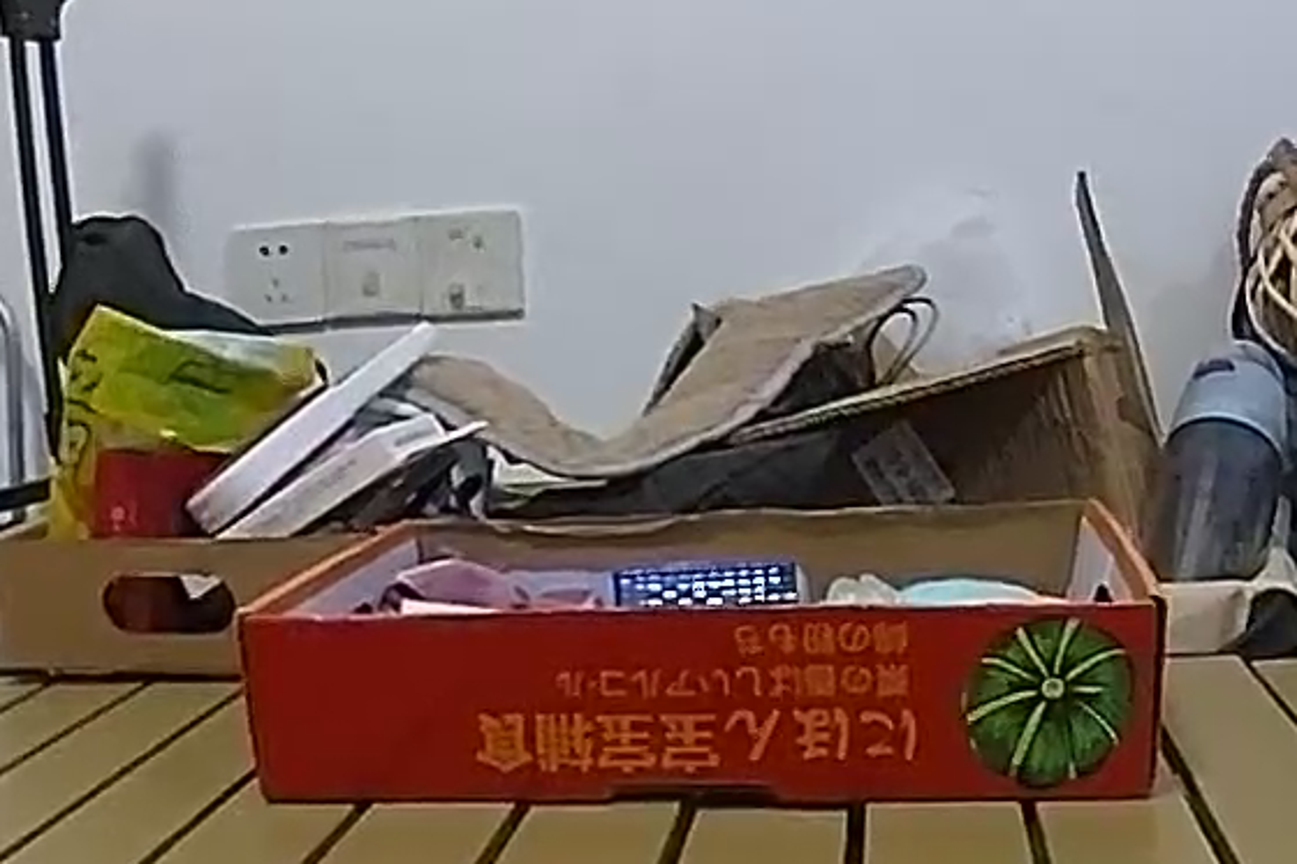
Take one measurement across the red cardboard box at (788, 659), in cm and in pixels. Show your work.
Physical span ≈ 32.6 cm
Edge pixels: (243, 677), (1162, 647)
Span in pixels = √((1162 − 243)² + (677 − 647)²) = 919 px
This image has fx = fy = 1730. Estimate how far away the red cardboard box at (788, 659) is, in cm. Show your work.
Distance = focal length × physical span / span in pixels = 1730 × 32.6 / 919 = 61.4 cm
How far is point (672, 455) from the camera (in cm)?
90.1
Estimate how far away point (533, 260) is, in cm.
138.7
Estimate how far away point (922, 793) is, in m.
0.595
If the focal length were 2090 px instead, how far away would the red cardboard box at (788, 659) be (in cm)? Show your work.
Distance = focal length × physical span / span in pixels = 2090 × 32.6 / 919 = 74.1 cm
